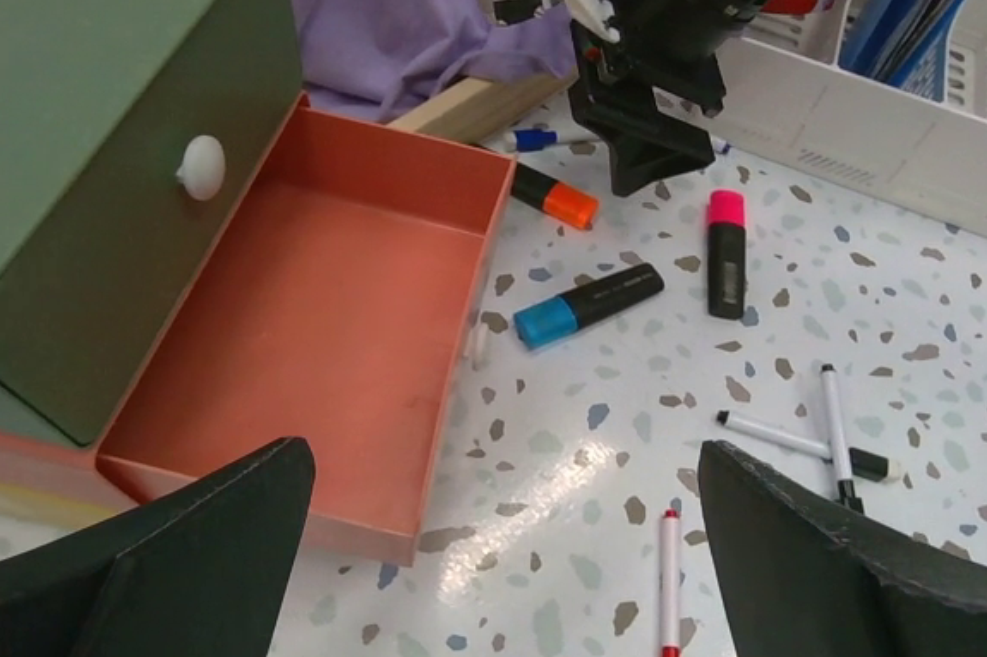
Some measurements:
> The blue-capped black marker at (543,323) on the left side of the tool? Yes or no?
No
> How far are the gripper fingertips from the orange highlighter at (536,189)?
0.350 m
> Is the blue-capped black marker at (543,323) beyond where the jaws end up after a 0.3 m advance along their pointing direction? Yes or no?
No
